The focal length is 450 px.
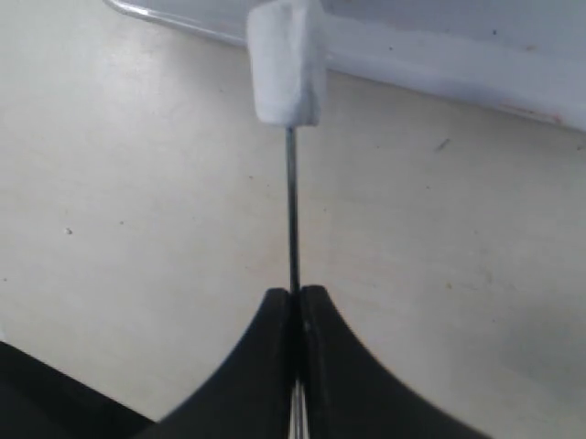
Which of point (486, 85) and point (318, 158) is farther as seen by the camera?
point (318, 158)

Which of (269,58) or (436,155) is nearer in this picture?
(269,58)

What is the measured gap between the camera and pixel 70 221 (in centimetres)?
24.5

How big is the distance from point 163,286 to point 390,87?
0.466 feet

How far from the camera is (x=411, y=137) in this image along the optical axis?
160 mm

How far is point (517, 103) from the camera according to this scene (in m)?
0.141

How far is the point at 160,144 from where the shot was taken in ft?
0.690

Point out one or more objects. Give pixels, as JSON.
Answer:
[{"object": "bare skewer", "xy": [291, 210]}]

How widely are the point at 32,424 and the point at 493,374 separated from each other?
0.913 ft

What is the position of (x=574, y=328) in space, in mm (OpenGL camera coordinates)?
(91, -41, -146)

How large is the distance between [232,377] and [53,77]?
0.707 ft

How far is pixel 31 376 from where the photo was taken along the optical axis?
0.920 feet

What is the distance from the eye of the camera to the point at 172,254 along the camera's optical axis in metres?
0.217

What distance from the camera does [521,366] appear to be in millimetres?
155

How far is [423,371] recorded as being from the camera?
0.170 meters

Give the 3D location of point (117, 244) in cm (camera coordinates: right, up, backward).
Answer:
(-8.9, -2.3, -23.2)

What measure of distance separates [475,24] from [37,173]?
0.751ft

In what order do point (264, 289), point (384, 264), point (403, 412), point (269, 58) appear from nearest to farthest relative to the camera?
point (403, 412)
point (269, 58)
point (384, 264)
point (264, 289)
